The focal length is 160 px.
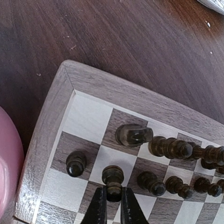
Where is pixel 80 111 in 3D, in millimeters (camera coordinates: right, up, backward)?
(-24, 0, -118)

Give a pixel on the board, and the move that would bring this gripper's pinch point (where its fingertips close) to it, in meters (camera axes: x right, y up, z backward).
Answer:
(113, 95), offset (0.000, 0.066, -0.031)

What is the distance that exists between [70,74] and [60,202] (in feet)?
0.333

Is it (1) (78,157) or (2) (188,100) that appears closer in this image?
(1) (78,157)

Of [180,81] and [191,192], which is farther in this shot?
[180,81]

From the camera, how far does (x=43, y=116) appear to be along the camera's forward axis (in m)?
0.112

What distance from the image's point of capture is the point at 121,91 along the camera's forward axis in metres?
0.125

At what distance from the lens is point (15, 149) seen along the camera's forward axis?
108 mm

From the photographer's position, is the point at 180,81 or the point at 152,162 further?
the point at 180,81

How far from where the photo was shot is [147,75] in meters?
0.157

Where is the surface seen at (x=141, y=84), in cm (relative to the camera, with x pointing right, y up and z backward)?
(2.9, 2.7, -15.5)

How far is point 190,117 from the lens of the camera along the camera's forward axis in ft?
0.440

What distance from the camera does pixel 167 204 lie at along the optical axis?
121mm

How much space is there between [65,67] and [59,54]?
3.7 cm

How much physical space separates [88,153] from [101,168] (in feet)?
0.050

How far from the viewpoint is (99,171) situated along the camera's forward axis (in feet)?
0.376

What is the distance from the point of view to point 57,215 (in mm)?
104

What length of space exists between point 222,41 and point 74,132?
24.9 cm
